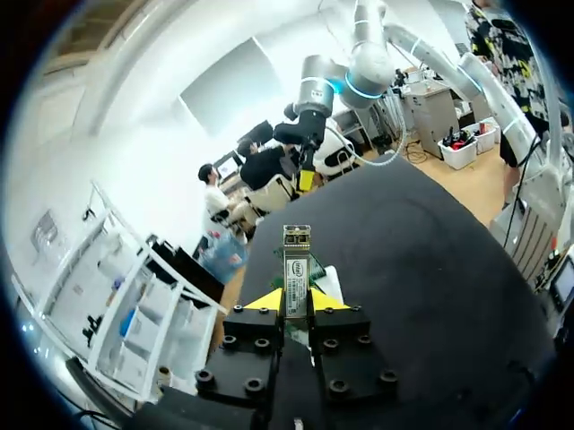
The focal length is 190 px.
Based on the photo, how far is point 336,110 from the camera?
2315mm

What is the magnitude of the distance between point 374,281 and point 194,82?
3718 millimetres

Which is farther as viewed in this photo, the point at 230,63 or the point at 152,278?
the point at 230,63

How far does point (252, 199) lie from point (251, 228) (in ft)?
3.14

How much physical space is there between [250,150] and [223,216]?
2.866 ft

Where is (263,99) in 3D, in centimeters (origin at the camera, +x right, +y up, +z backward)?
(-52.0, 190.0, -254.2)

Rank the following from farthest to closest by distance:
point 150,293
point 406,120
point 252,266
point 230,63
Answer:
point 230,63 → point 406,120 → point 150,293 → point 252,266

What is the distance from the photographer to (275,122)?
2.76 m

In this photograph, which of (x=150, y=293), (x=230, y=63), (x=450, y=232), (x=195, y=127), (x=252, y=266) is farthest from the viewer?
(x=195, y=127)

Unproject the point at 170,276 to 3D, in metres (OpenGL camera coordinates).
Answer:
(-1.190, -0.545, -1.452)

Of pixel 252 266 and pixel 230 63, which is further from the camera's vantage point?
pixel 230 63

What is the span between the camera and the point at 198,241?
8.134 feet

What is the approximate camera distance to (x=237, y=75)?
2.27 meters

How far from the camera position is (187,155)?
2.83 metres

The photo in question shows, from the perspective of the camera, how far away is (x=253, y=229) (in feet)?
8.80

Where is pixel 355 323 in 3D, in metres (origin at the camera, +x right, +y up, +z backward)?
(0.026, -0.047, -0.072)

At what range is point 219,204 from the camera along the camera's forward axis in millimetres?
2093

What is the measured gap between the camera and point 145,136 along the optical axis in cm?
200.4

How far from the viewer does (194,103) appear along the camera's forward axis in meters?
2.53

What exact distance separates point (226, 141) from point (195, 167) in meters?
0.72

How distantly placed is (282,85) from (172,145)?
2053 mm

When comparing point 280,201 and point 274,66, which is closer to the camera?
point 280,201

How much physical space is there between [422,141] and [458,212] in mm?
1968
